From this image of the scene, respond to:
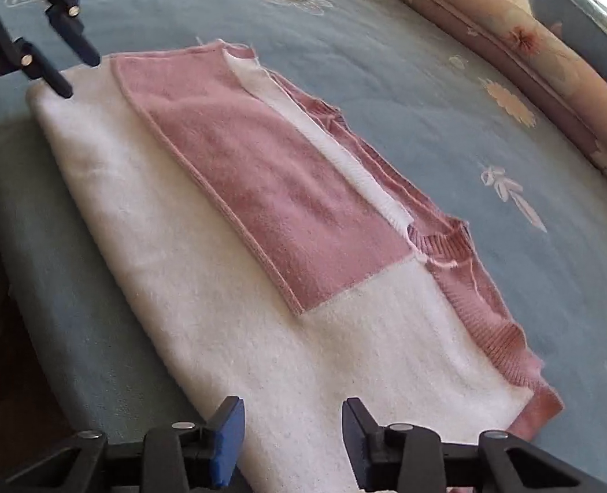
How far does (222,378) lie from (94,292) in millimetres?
99

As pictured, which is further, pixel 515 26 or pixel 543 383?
pixel 515 26

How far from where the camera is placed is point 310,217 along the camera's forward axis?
31.5 centimetres

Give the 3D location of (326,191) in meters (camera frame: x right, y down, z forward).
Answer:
(0.019, -0.044, 0.342)

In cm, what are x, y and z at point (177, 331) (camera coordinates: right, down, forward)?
(-7.1, 4.7, 23.1)

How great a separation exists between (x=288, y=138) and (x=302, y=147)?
15 mm

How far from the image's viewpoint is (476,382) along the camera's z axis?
10.94 inches

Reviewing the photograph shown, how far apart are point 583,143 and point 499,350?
79.6 centimetres

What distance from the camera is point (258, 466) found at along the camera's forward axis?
0.193m

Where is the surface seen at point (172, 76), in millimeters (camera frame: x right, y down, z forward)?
(-126, -170, 387)

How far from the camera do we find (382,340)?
26.6cm

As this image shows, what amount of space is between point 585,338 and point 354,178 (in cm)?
30.7

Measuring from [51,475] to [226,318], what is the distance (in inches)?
7.07

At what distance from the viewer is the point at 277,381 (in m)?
0.228

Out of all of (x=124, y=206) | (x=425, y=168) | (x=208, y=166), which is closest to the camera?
(x=124, y=206)

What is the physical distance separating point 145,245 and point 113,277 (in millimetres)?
30

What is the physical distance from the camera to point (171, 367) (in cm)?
22.3

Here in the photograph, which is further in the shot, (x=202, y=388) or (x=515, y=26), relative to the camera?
(x=515, y=26)

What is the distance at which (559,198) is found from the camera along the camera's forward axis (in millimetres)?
585

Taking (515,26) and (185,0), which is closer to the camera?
(185,0)

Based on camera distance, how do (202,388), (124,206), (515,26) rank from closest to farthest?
(202,388) < (124,206) < (515,26)

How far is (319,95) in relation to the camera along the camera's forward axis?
491 mm

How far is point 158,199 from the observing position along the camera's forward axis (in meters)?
0.290
